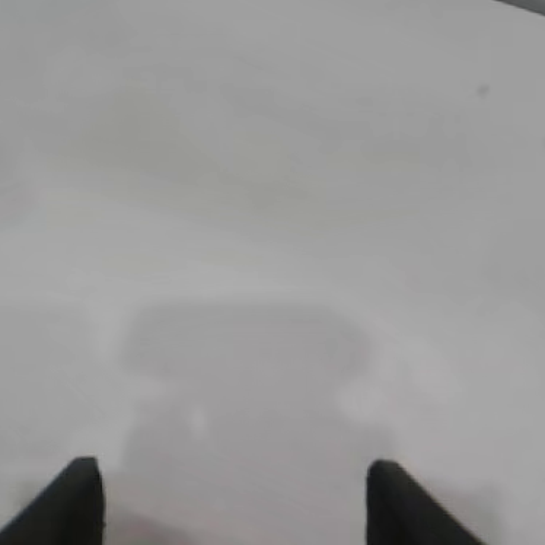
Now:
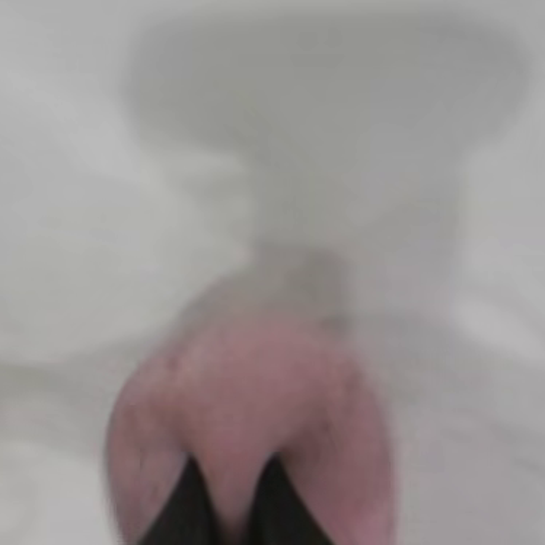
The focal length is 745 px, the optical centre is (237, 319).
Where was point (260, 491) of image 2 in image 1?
on the gripper
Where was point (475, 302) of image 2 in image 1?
[201, 513]
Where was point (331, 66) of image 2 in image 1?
[95, 370]
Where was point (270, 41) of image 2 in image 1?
[56, 357]
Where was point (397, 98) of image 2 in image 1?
[137, 386]
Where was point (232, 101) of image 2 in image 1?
[34, 394]
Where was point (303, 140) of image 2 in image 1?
[81, 415]
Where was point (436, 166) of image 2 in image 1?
[166, 426]
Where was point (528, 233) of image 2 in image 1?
[228, 465]
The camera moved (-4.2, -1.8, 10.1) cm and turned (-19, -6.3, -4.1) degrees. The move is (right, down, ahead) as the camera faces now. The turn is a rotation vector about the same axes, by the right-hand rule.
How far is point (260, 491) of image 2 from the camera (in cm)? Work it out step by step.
In image 1: it moves with the camera, so can't triangulate
Depth ≈ 10.7 cm
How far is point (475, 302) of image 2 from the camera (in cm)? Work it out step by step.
In image 1: (201, 513)
Lens distortion: small
With the camera's turn undone = (201, 513) rotated by (19, 6.3, 4.1) degrees = (279, 262)
Shift in x = 279 - 475 = -196 px
Pixels from centre = 279 - 237 = 42 px
Depth = (focal length * move right - pixels from centre * move ahead) / shift = (745 * (-4.2) - 42 * 10.1) / (-196) = (-3129 - 424.2) / (-196) = -3553.2 / (-196) = 18.1 cm
